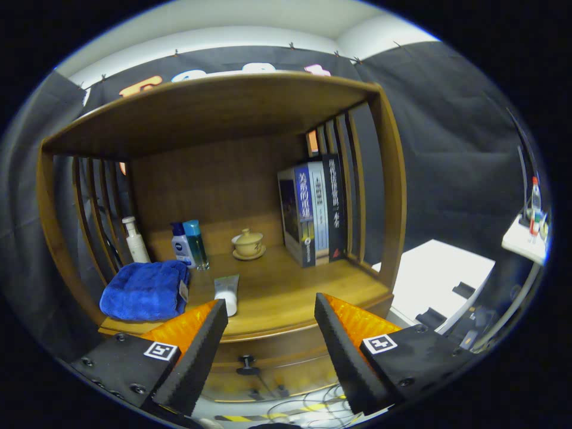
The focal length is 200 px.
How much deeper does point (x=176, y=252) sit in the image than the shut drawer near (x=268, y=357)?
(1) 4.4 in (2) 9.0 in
2

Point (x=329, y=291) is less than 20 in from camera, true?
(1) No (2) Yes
2

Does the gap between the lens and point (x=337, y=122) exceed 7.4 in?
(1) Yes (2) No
1

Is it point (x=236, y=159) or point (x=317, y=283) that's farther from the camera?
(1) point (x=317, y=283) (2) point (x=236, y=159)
2

